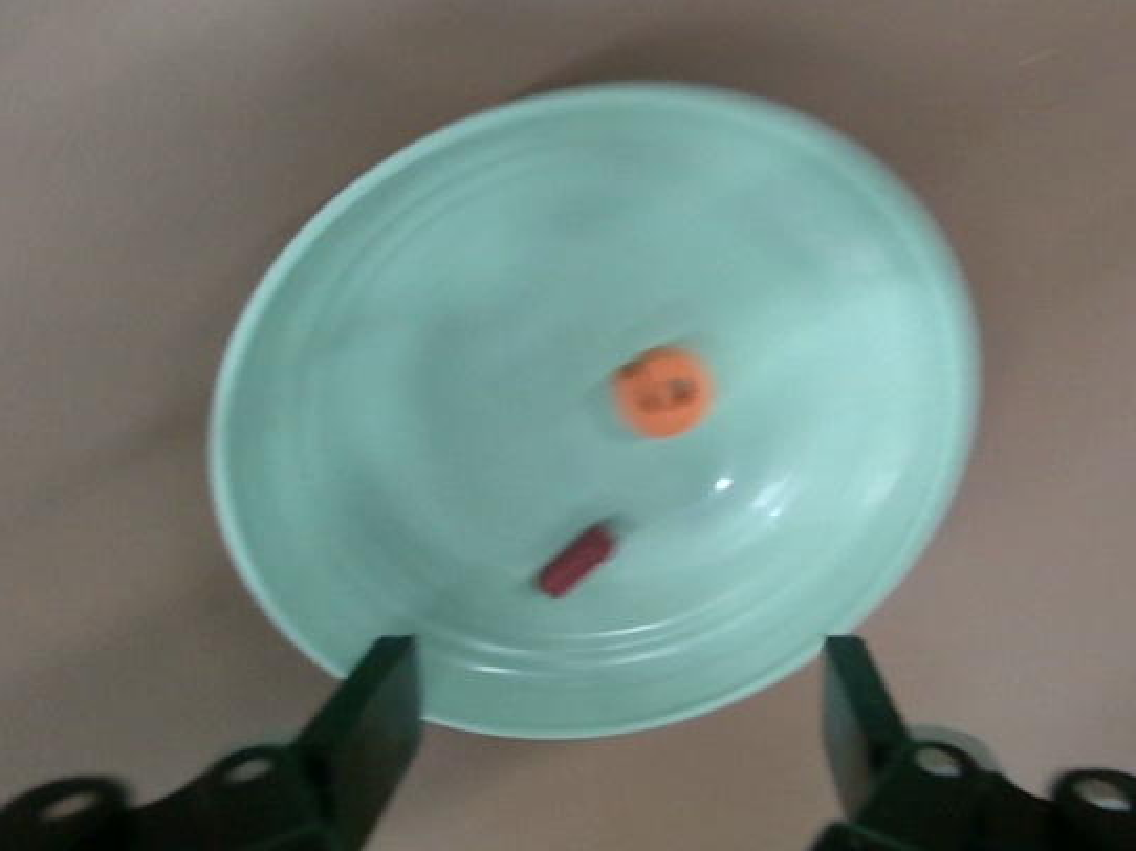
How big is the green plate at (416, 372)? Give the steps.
Actual size ≈ 19.5 cm
Edges: (247, 586), (941, 239)
Size in pixels = √((941 - 247)² + (586 - 239)²) = 776 px
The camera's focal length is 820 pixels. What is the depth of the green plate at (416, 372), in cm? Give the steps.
Depth = focal length · actual size / size in pixels = 820 · 19.5 / 776 = 20.6 cm
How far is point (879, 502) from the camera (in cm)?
24.9
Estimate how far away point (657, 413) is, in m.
0.225
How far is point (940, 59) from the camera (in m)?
0.211
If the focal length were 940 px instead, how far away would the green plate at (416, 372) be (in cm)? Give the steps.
Depth = focal length · actual size / size in pixels = 940 · 19.5 / 776 = 23.6 cm
